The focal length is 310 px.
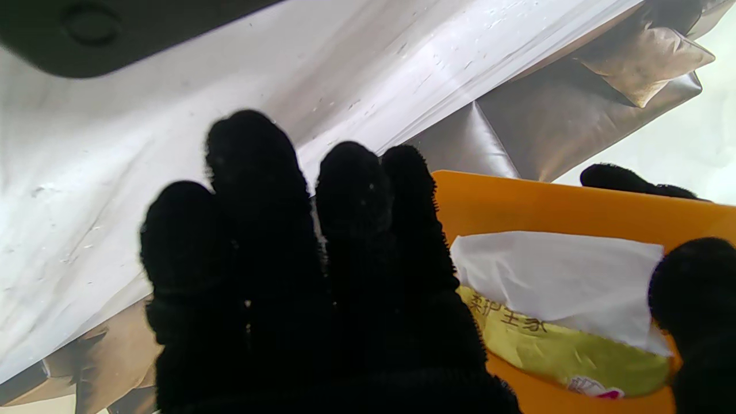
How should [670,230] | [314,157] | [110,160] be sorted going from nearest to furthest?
[670,230]
[110,160]
[314,157]

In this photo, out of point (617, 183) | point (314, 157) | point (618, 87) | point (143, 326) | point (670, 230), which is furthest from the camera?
point (618, 87)

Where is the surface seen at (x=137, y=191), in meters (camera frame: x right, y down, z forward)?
(-0.145, -0.010, 0.198)

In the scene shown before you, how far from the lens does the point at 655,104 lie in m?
0.58

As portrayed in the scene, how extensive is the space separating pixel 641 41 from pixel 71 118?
2.746 feet

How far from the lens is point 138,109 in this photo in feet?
0.44

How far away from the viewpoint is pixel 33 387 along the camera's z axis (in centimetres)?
49.8

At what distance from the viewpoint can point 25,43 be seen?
0.07 metres

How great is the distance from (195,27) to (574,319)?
142mm

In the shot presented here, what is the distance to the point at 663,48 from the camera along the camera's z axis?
1.923 ft

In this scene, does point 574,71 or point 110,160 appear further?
point 574,71

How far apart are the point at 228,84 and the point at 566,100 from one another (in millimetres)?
612

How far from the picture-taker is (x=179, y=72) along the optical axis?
0.422 feet

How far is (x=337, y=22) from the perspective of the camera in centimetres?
15.6

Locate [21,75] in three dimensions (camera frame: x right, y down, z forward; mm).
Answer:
(-106, -41, 94)

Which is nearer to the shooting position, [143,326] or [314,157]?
[314,157]

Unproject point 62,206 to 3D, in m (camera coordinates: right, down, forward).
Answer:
(-0.164, -0.001, 0.167)

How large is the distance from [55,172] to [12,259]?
0.319 feet

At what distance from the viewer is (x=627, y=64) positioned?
0.58 meters

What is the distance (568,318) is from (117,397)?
0.66 m

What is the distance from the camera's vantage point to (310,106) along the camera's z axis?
0.737ft

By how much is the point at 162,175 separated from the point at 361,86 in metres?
0.15

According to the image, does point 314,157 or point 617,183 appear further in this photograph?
point 314,157
